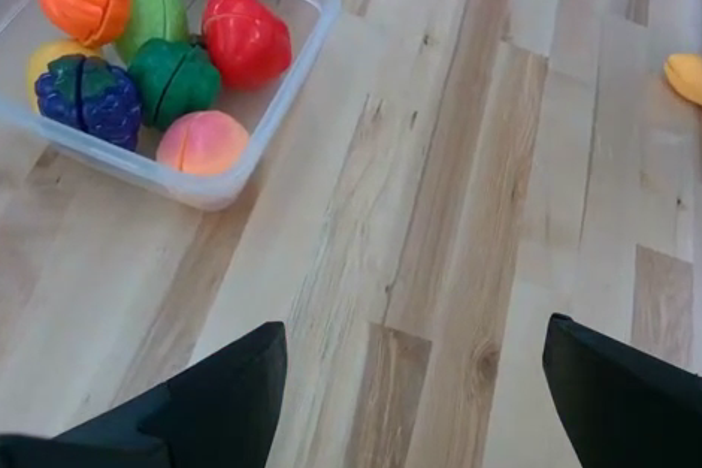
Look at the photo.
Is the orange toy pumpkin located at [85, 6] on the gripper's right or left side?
Left.
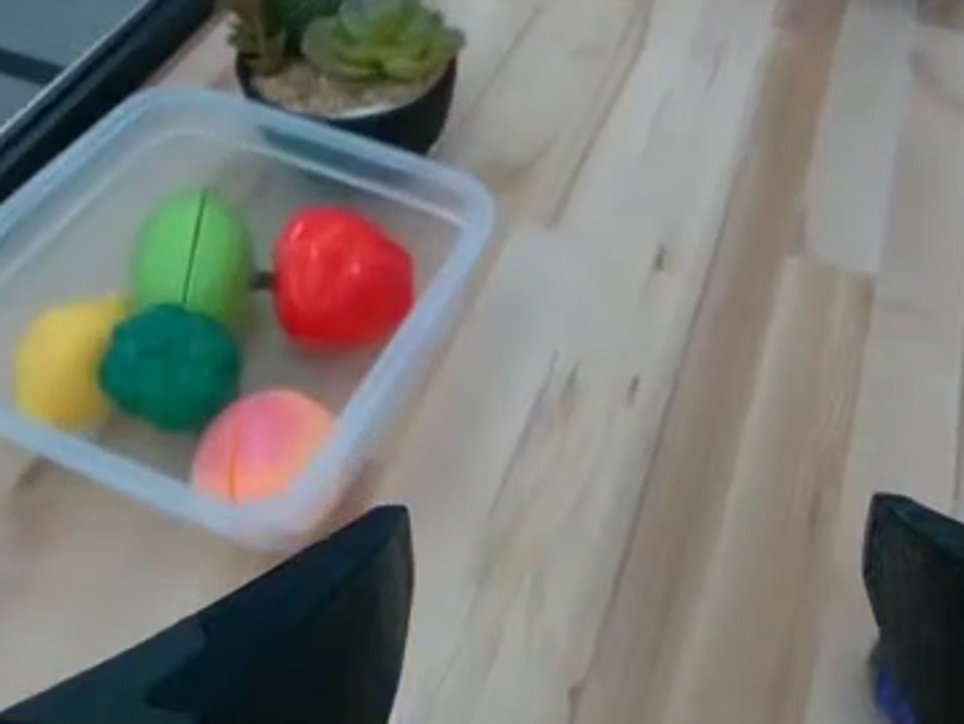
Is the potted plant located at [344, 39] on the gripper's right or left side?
Left.
